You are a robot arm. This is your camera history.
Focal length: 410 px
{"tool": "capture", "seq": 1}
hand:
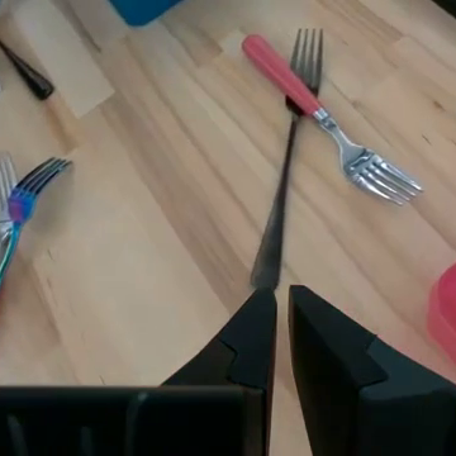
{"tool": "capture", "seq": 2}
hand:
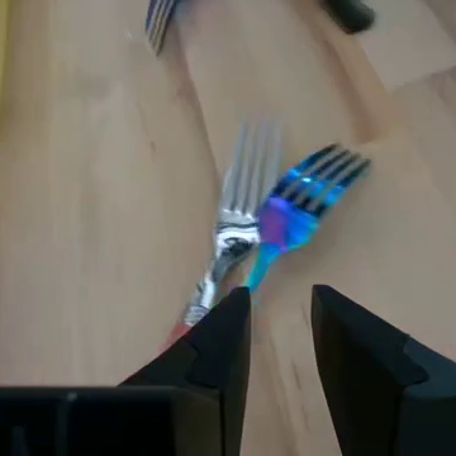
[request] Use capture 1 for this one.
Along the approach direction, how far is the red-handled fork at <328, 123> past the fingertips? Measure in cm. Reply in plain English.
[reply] Roughly 22.0 centimeters ahead of the tips.
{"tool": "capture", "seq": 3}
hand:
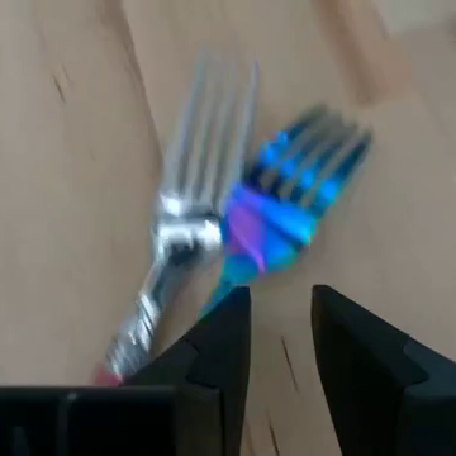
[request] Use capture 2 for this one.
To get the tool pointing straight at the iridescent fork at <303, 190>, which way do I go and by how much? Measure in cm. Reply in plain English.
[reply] That's 1.2 centimeters right and 1.2 centimeters up.
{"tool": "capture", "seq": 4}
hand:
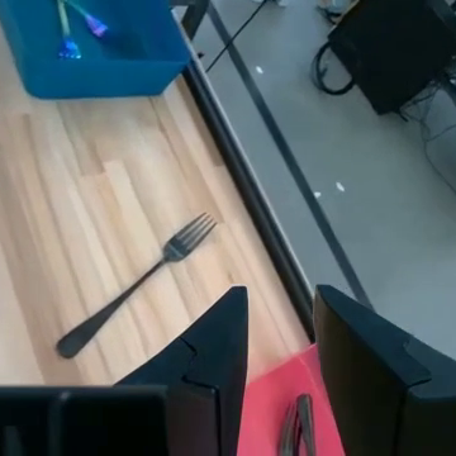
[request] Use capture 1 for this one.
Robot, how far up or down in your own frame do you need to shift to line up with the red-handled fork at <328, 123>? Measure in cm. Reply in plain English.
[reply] It's 2.3 centimeters up.
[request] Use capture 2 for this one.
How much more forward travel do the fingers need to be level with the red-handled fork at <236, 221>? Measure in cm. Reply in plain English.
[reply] Looks like 7.7 centimeters.
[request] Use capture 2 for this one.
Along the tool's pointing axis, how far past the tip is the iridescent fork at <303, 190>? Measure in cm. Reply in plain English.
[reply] 6.6 centimeters ahead.
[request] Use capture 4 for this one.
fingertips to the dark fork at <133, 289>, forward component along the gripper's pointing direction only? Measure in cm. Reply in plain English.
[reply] That'd be 26.4 centimeters.
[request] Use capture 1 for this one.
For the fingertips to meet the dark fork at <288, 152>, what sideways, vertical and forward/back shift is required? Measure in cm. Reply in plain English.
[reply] 2.0 centimeters right, 0.2 centimeters up and 21.2 centimeters forward from the fingertips.
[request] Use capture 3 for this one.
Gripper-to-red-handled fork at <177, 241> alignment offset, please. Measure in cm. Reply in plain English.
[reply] It needs 3.1 centimeters left and 0.9 centimeters up.
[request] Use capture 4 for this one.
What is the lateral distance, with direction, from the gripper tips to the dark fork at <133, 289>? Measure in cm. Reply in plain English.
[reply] Probably 12.2 centimeters left.
